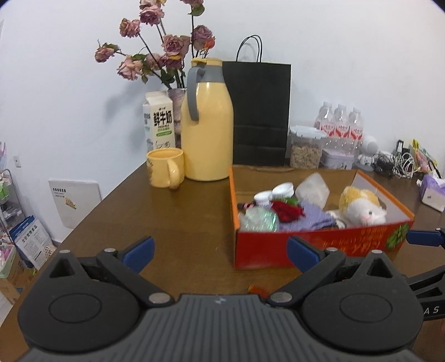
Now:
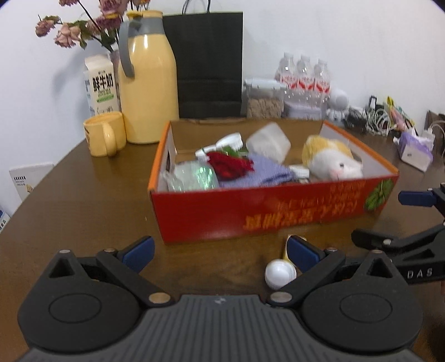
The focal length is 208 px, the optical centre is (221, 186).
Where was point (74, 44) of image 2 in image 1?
[136, 77]
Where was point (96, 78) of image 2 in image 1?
[157, 113]
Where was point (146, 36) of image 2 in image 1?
[209, 83]
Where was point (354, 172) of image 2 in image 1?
[379, 218]
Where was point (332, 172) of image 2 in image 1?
[362, 218]
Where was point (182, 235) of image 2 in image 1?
[250, 263]
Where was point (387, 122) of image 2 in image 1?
[411, 165]
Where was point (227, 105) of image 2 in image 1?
[273, 151]
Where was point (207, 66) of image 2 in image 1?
[258, 113]
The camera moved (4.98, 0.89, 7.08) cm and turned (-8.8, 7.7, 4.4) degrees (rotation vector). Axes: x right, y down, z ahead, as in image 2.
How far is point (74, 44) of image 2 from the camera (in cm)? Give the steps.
Same point in image 1: (136, 77)
Lens distortion: too large to triangulate
Estimated depth ≈ 33.7 cm
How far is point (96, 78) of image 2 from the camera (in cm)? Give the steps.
Same point in image 1: (157, 113)
Lens distortion: too large to triangulate
Estimated depth ≈ 41.2 cm
